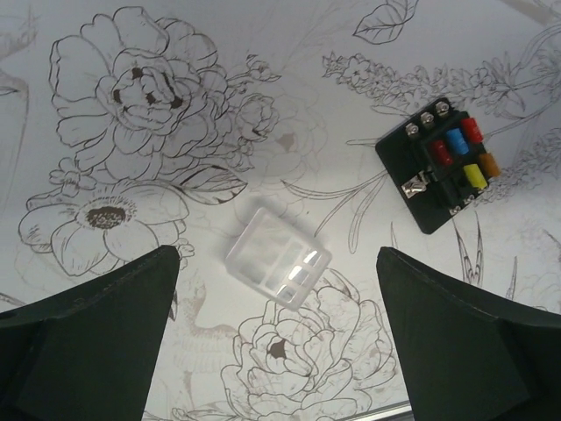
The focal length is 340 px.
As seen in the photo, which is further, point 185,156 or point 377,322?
point 377,322

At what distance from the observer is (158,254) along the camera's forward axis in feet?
0.424

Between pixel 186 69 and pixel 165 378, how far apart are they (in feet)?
0.693

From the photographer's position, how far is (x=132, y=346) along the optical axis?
0.105 metres

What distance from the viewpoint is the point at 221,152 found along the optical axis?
232 mm

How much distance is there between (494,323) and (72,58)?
0.245 metres

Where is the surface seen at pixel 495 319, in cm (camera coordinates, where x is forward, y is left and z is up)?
(7.0, -4.4, -2.2)

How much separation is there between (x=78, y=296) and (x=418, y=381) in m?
0.102

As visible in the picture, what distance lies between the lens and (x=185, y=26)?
0.712 feet

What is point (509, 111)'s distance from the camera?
282mm

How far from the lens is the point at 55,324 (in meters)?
0.069

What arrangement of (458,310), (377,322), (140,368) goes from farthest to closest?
1. (377,322)
2. (140,368)
3. (458,310)

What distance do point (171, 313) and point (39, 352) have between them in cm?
17.9

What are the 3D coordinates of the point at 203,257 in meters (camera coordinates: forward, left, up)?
(0.237, 0.053, -0.032)

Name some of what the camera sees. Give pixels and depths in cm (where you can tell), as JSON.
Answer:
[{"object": "clear cover", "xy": [262, 246]}, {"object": "table", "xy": [289, 89], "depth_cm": 23.7}, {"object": "fuse box", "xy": [443, 163], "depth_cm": 24.3}]

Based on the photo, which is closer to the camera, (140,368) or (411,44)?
(140,368)

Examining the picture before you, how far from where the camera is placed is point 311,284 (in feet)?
0.821

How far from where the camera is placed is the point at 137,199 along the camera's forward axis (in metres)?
0.222
